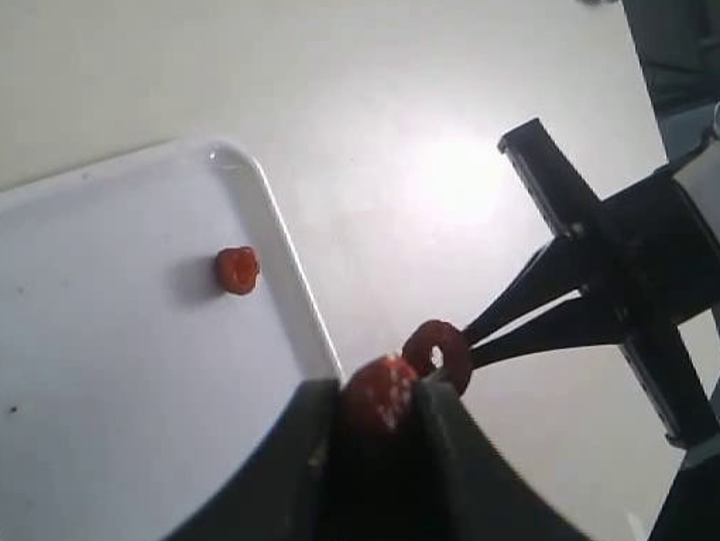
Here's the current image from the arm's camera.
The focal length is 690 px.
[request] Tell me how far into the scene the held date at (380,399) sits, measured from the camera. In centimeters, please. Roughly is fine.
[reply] 10 cm
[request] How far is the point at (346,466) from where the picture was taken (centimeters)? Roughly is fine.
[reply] 10 cm
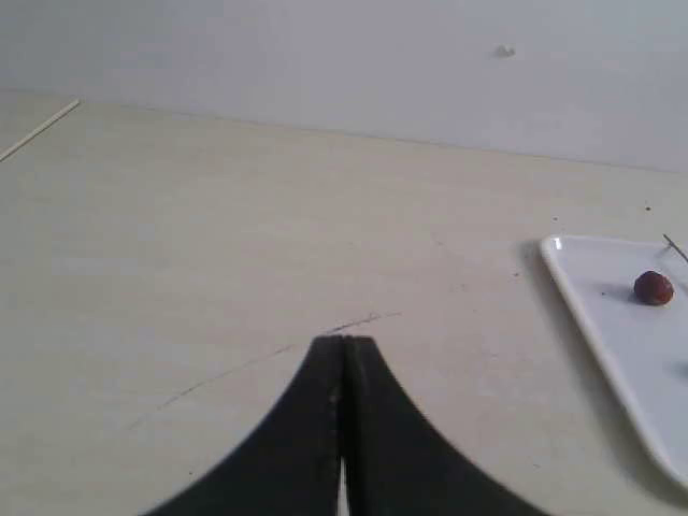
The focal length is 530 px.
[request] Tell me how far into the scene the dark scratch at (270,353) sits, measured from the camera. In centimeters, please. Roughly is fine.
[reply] 37 cm
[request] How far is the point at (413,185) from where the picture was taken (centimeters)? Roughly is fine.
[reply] 60 cm
